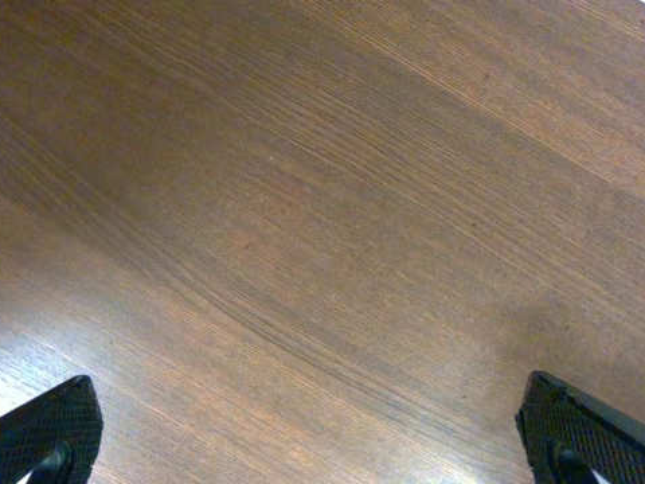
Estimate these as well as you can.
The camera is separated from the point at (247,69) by 15.3 in.
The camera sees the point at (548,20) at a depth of 15.2 in.
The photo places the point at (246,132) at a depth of 15.3 in.
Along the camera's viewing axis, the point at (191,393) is 15.2 in out.
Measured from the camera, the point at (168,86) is 15.4 in away.
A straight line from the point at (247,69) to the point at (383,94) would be 4.9 in long.
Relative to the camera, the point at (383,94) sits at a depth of 15.2 in.
